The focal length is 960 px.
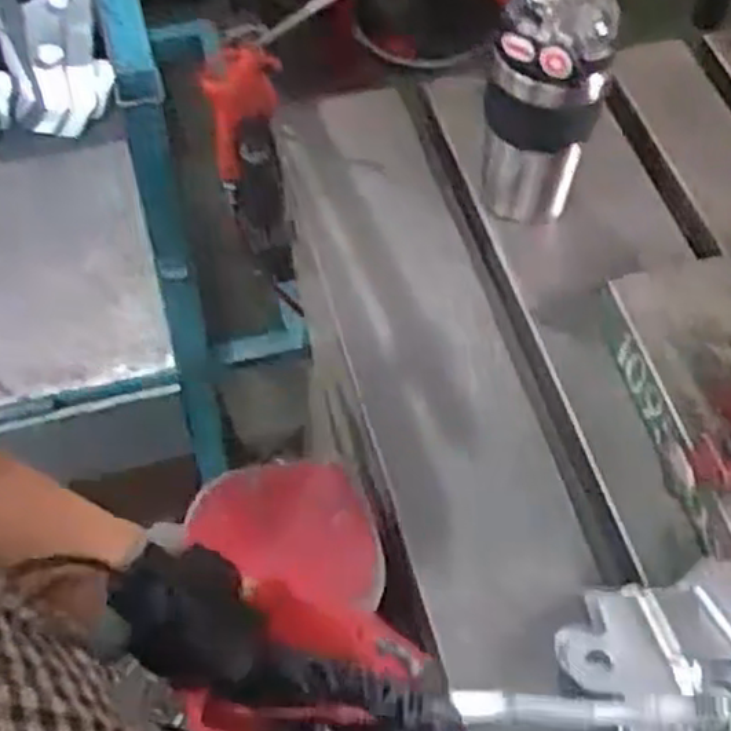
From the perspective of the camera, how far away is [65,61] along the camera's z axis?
1188 millimetres

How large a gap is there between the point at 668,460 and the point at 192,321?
63.5 cm

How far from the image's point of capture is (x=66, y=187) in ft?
3.920

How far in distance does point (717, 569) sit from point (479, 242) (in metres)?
0.292

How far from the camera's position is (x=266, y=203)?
0.820 m

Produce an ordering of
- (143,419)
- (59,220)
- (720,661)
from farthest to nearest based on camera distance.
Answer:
(59,220) > (143,419) > (720,661)

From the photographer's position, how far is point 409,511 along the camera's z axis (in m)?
0.636

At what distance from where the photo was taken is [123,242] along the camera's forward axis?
115.1 centimetres

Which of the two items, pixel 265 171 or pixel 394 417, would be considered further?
pixel 265 171

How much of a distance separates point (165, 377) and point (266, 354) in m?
0.119

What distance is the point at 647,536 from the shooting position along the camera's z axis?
62.1 centimetres

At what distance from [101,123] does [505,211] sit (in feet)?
2.196

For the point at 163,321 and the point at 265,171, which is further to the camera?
the point at 163,321

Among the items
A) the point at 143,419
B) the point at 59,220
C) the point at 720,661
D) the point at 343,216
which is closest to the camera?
the point at 720,661

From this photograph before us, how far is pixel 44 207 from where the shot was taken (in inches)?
47.00

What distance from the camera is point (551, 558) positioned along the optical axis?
600mm

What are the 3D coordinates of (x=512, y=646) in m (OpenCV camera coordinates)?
(0.093, 0.177, 0.599)

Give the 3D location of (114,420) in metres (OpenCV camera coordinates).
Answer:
(-0.272, 0.060, 1.045)

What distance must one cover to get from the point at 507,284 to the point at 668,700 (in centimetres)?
32.7

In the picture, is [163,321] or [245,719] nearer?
[245,719]

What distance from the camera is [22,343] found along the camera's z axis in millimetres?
1084

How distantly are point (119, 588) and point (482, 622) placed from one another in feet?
0.883

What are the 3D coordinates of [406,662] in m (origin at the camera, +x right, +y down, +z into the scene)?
(0.021, 0.152, 0.485)
